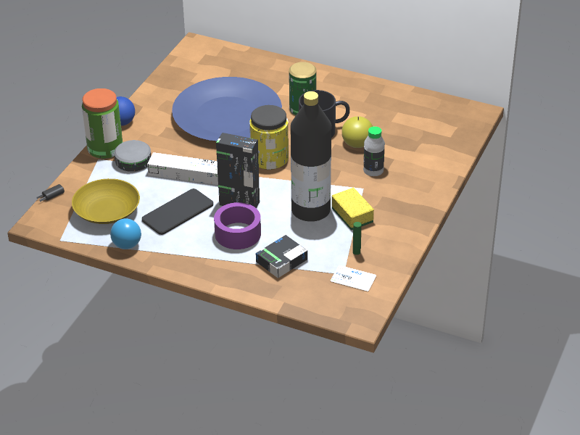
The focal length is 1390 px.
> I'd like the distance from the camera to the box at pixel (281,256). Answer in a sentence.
Looking through the camera, the box at pixel (281,256) is about 2.97 meters away.
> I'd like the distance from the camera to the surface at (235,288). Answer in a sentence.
Looking through the camera, the surface at (235,288) is about 2.93 meters away.
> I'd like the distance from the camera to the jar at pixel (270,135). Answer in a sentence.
Looking through the camera, the jar at pixel (270,135) is about 3.17 meters away.
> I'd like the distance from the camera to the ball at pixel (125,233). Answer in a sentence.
Looking through the camera, the ball at pixel (125,233) is about 2.98 meters away.
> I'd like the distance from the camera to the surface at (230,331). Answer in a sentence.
Looking through the camera, the surface at (230,331) is about 3.99 meters away.
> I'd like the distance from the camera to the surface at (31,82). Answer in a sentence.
Looking through the camera, the surface at (31,82) is about 4.95 meters away.
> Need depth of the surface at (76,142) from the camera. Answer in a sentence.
Relative to the camera, the surface at (76,142) sits at a depth of 4.67 meters.
